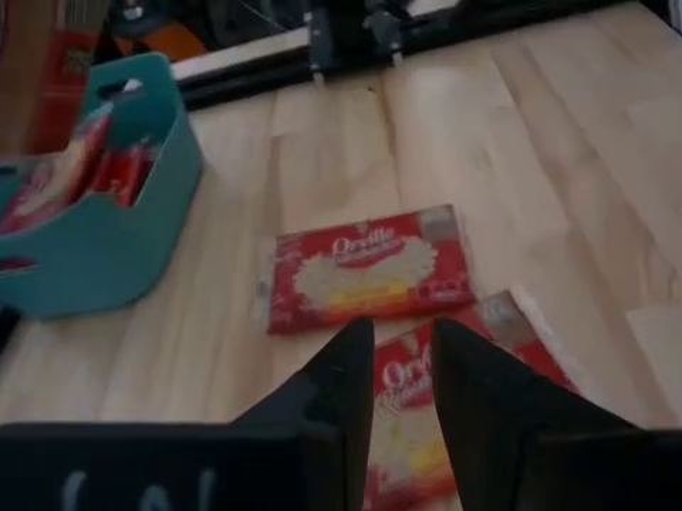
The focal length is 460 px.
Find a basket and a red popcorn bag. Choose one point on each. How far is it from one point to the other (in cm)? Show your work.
Basket: at (100, 249), depth ≈ 36.9 cm
Red popcorn bag: at (381, 268), depth ≈ 36.5 cm
Difference in the image plane ≈ 22.7 cm
Depth difference = 36.9 - 36.5 = 0.4 cm
Total distance = √(difference in the image plane² + depth difference²) = √(22.7² + 0.4²) = 22.7 cm
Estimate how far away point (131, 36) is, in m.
2.33
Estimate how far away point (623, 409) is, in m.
0.27
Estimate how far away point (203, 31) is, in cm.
265.1
